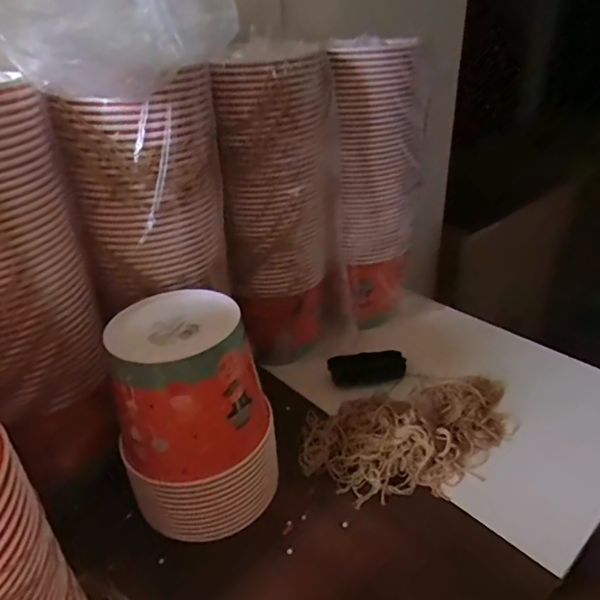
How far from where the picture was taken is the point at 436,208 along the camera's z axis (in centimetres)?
123.9

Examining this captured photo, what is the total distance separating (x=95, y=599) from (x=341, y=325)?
18.73 inches

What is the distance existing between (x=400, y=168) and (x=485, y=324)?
0.337 meters

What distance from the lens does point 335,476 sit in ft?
1.933

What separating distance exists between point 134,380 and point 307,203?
1.062 feet

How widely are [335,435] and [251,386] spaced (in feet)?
0.547

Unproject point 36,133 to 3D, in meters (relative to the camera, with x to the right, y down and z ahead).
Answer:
(-0.234, -0.148, 0.446)

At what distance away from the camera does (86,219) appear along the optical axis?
1.713ft

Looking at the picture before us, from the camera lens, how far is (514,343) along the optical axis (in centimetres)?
84.9

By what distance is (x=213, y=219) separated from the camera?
564 millimetres

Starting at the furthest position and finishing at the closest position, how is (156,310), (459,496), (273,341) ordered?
1. (273,341)
2. (459,496)
3. (156,310)

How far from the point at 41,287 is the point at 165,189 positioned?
15.3 cm

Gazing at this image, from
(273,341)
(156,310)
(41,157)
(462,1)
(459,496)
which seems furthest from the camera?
(462,1)

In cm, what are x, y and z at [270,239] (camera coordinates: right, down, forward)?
(-3.9, -8.0, 66.0)

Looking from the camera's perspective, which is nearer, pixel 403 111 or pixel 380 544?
pixel 380 544

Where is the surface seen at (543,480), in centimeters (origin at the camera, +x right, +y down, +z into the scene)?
(29.3, 21.7, 60.4)

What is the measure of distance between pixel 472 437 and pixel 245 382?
1.016 ft

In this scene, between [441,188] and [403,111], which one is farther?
[441,188]

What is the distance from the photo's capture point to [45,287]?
48.4 centimetres

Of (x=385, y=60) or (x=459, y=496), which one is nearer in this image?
(x=459, y=496)

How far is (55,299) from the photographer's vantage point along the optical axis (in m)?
0.498

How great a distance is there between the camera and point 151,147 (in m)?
0.487

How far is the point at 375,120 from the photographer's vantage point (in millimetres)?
669
